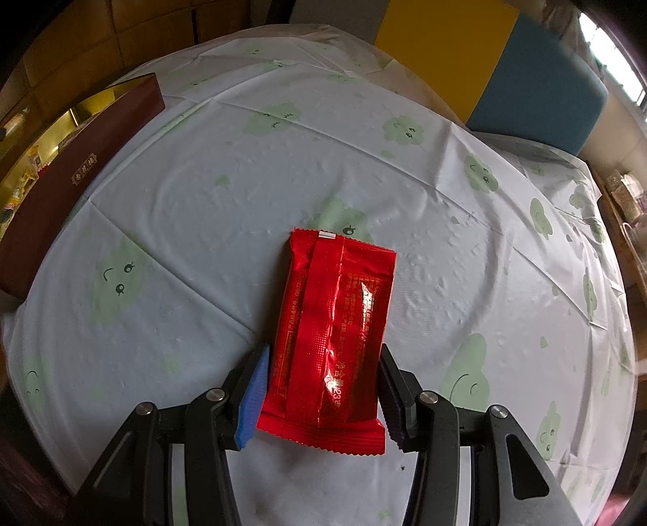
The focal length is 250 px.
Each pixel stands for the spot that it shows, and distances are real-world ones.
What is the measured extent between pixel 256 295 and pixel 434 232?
0.131 metres

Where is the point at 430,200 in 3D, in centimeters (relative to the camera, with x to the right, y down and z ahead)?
(8.8, -6.6, 18.0)

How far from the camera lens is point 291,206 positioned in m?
0.159

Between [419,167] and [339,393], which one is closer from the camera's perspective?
[339,393]

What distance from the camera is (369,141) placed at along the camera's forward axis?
199 mm

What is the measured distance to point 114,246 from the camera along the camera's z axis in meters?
0.128

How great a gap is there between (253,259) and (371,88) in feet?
0.951

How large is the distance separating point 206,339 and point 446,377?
13.8 centimetres

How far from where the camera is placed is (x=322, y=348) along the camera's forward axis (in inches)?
4.26

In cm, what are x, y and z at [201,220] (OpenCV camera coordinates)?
(-7.8, -4.0, 14.6)

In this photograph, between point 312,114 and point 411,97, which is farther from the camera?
point 411,97

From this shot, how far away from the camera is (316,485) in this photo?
0.096 meters

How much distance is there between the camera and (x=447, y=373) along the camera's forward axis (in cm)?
12.8

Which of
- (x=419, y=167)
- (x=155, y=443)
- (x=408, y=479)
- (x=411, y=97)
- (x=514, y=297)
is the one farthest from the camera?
(x=411, y=97)

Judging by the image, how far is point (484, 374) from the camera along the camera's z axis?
0.130 metres

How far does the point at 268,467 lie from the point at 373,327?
8.9 cm

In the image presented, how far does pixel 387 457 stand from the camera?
0.106 m
